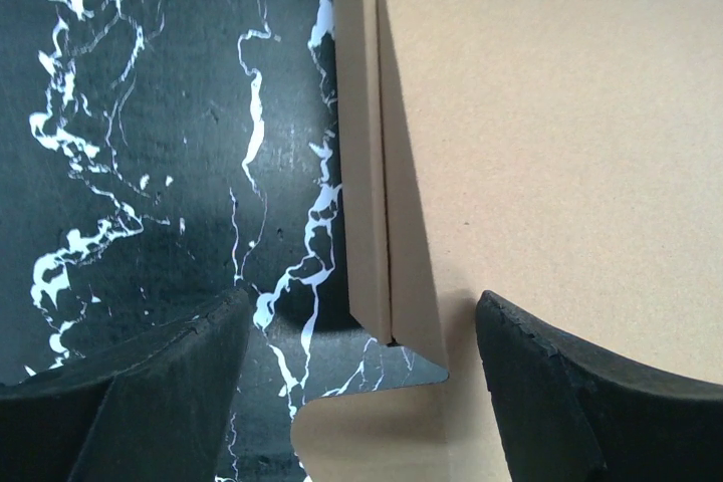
What lateral offset do the fingertips have to make up to be aligned with the box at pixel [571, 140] (millimeters)? Leave out the unit. Use signs: + is left. -> -87
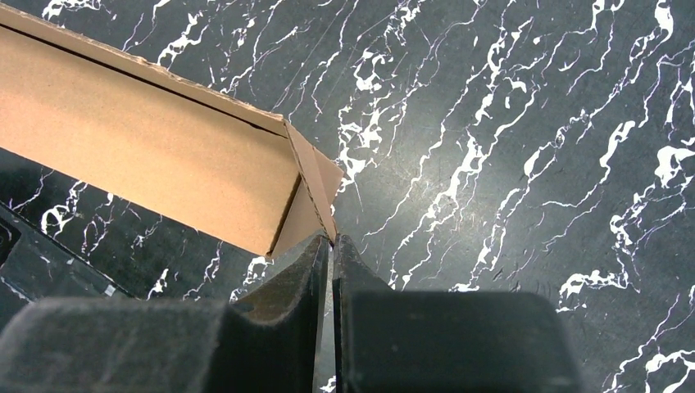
What lateral offset do the fingertips have to make up to be aligned with the box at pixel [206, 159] (millimeters)? Leave out the unit. Positive means left. -> 63
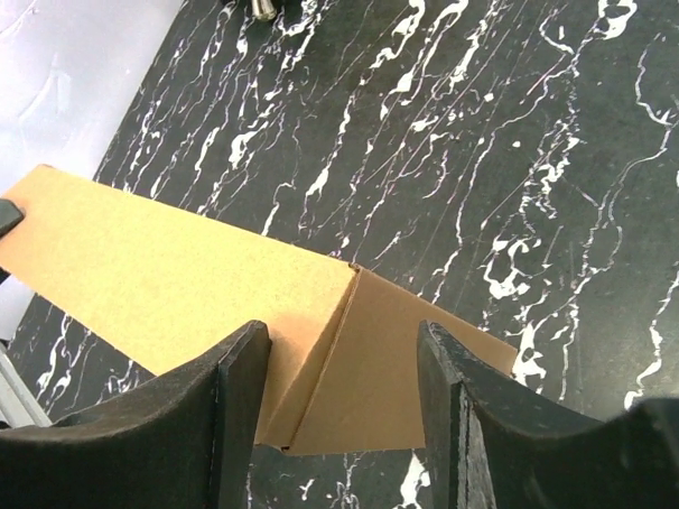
What lateral offset do the fingertips have to make up to be aligned with the paper box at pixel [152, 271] (millimeters)? Leave out the unit. Count left as positive. -> 77
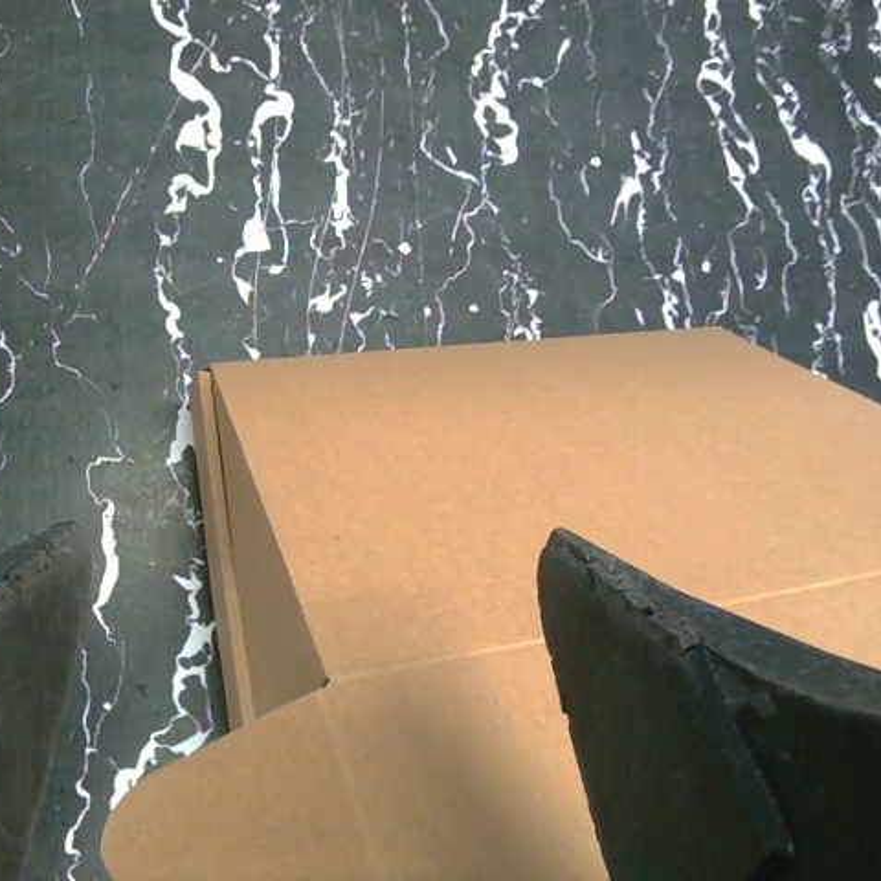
What lateral offset do the fingertips have to make up to be aligned with the box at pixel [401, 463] (millimeters)? Leave out the unit. Count left as positive. -> -27
